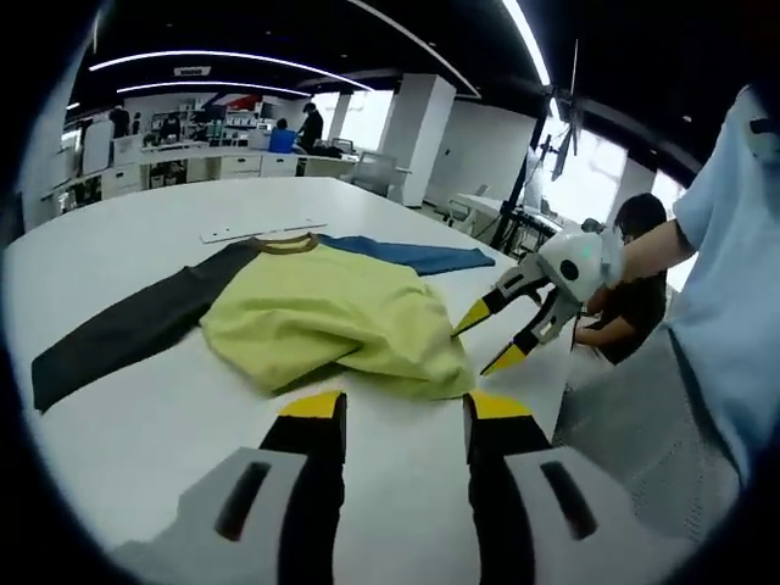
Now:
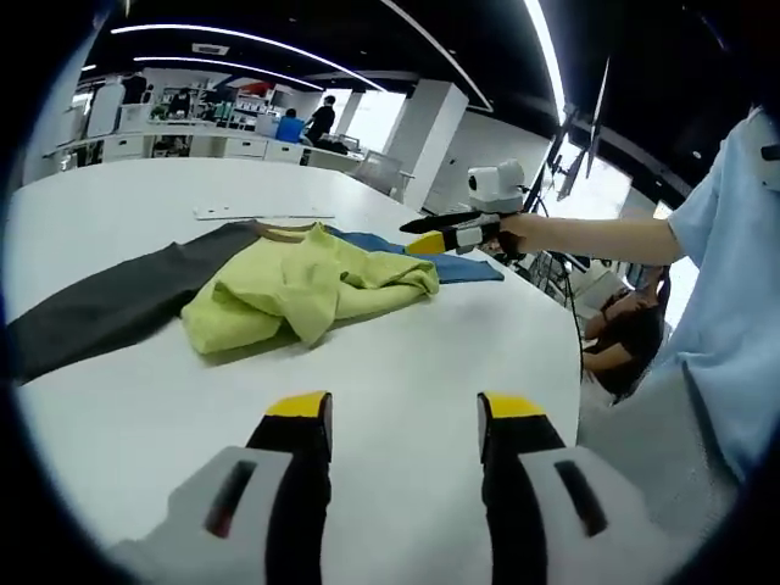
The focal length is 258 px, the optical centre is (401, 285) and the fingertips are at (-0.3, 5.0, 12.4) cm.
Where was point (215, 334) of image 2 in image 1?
[233, 347]
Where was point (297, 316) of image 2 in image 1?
[306, 322]
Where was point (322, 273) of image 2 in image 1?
[320, 279]
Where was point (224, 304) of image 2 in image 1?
[237, 317]
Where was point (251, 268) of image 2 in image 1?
[256, 281]
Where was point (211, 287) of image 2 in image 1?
[222, 301]
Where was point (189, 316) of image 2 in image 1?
[208, 329]
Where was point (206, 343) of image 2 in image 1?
[226, 356]
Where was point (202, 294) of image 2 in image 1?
[215, 308]
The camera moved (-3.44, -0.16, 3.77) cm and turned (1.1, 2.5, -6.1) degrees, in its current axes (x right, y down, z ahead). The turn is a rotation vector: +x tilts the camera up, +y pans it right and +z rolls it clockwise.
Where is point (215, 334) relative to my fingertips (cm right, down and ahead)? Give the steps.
Same point in image 1: (233, 347)
Lens distortion: too large to triangulate
Estimated depth ≈ 15.7 cm
Right of the camera ≈ -14.4 cm
Down from the camera ≈ 3.7 cm
From the fingertips = (right, down, depth) − fingertips = (-14.4, 3.7, 15.7) − (-0.3, 5.0, 12.4) = (-14.1, -1.3, 3.3) cm
Between the fingers? no
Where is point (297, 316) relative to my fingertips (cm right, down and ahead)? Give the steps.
Same point in image 1: (306, 322)
Lens distortion: too large to triangulate
Estimated depth ≈ 19.7 cm
Right of the camera ≈ -8.5 cm
Down from the camera ≈ 2.5 cm
From the fingertips = (right, down, depth) − fingertips = (-8.5, 2.5, 19.7) − (-0.3, 5.0, 12.4) = (-8.2, -2.5, 7.3) cm
Between the fingers? no
